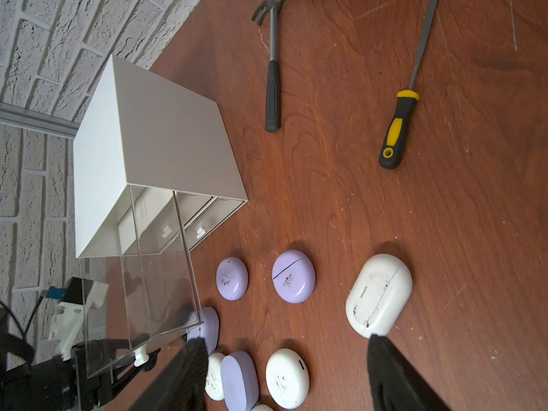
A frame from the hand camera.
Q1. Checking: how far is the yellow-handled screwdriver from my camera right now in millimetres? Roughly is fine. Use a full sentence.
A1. In camera coordinates, the yellow-handled screwdriver has a depth of 217 millimeters.

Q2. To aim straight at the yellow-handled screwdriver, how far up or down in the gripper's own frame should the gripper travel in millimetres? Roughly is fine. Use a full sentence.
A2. The end-effector-frame vertical offset from the gripper line to the yellow-handled screwdriver comes out to 31 millimeters up.

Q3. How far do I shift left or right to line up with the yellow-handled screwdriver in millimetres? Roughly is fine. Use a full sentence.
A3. Measured sideways from the fingers, the position of the yellow-handled screwdriver is 85 millimeters right.

